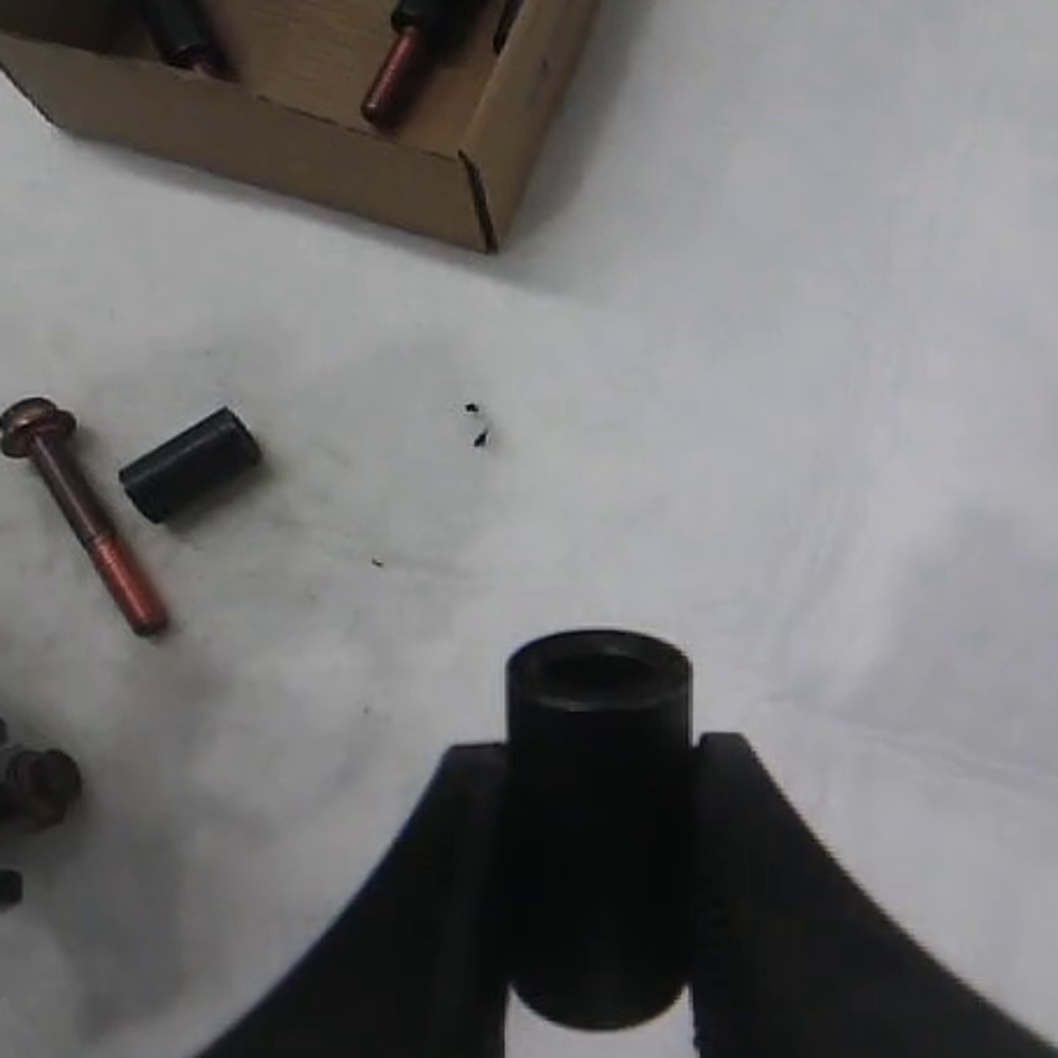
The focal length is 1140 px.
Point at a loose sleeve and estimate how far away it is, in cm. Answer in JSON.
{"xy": [194, 463], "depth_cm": 31.2}
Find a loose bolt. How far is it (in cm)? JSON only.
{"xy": [80, 515], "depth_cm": 31.1}
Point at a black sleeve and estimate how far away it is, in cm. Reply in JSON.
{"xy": [601, 898], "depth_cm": 10.2}
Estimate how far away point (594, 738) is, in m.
0.098
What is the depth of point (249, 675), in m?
0.305
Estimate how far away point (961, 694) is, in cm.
29.5
